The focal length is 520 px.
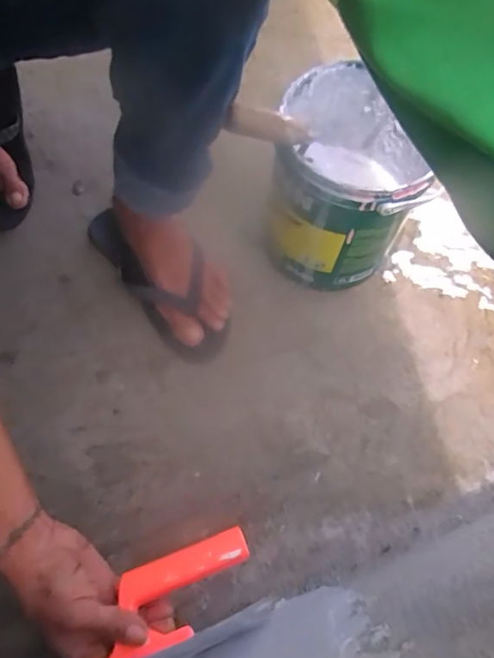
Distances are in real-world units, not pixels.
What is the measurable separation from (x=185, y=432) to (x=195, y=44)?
0.404 m

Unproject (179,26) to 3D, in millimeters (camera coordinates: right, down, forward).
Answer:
(-39, -175, 297)

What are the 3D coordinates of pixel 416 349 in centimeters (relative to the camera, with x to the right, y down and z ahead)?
(21.0, 2.5, 64.3)

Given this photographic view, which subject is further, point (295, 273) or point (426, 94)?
point (295, 273)

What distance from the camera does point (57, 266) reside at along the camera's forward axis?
2.267ft

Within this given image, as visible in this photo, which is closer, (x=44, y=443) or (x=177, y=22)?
(x=177, y=22)

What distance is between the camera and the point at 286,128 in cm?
45.8

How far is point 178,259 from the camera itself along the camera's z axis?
2.001ft

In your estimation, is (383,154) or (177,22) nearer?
(177,22)

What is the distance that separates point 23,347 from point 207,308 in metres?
0.236

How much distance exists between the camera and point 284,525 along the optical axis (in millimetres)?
554

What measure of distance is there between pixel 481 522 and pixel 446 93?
1.601 feet

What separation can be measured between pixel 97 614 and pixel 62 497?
0.187m

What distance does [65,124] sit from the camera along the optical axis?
74.1 centimetres

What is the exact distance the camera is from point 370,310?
2.158ft

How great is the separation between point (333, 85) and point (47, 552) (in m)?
0.538

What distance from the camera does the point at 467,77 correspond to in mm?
185

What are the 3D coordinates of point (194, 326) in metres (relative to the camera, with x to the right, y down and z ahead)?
(-0.061, -0.003, 0.597)

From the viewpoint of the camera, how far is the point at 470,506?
56.6 cm

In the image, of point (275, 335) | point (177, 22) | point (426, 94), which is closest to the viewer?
point (426, 94)

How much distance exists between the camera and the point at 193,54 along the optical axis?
31.1cm

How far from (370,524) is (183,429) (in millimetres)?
227

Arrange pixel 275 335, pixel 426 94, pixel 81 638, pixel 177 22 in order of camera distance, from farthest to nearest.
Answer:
pixel 275 335 > pixel 81 638 > pixel 177 22 > pixel 426 94
